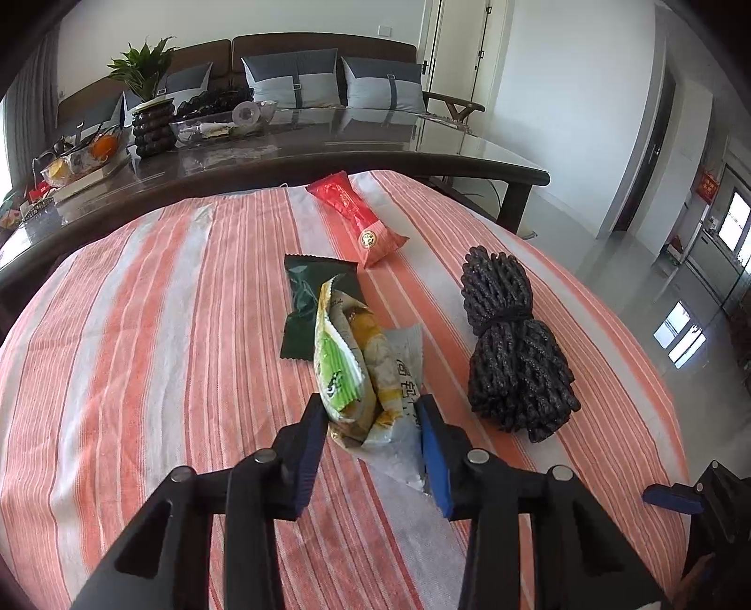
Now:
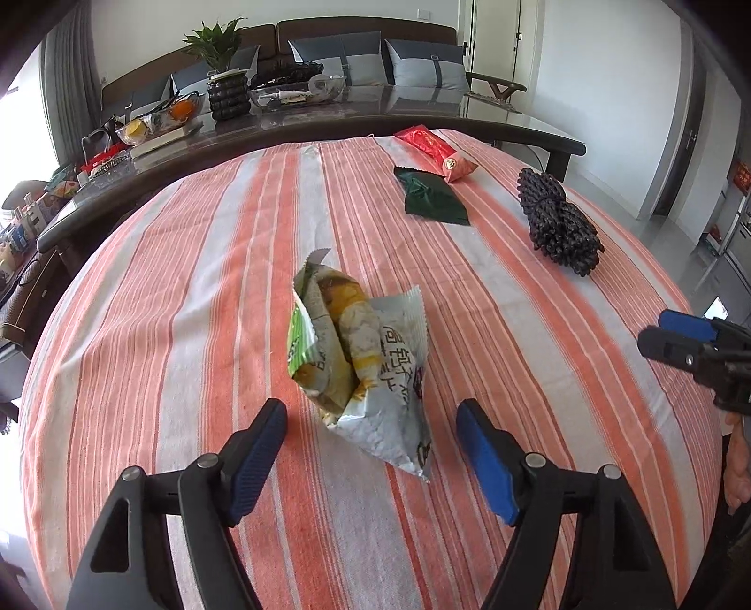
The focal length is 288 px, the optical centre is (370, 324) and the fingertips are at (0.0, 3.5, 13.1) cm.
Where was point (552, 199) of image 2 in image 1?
[513, 316]
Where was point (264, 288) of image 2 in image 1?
[114, 481]
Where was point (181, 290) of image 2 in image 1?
[53, 453]
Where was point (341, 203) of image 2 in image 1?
[206, 326]
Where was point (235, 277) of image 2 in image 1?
[89, 456]
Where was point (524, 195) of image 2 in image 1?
[470, 300]
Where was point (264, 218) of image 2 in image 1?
[122, 349]
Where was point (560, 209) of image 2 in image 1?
[523, 342]
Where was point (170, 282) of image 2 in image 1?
[45, 436]
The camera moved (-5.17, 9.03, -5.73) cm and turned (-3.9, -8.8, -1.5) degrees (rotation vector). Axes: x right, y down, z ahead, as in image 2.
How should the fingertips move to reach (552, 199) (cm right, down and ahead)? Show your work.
In image 1: (513, 316)
Lens distortion: too large to triangulate
Depth by eye ≈ 18.4 cm
Right of the camera ≈ 14.9 cm
Down from the camera ≈ -10.2 cm
Offset = (right, down, depth) - fingertips = (14.9, -10.2, 18.4) - (0.0, 3.5, 13.1) = (14.9, -13.7, 5.3) cm
Between the fingers? no
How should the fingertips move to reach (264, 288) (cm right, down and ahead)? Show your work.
In image 1: (114, 481)
Lens distortion: too large to triangulate
Depth by eye ≈ 16.4 cm
Right of the camera ≈ -6.4 cm
Down from the camera ≈ -2.1 cm
Offset = (right, down, depth) - fingertips = (-6.4, -2.1, 16.4) - (0.0, 3.5, 13.1) = (-6.4, -5.6, 3.3) cm
Between the fingers? no
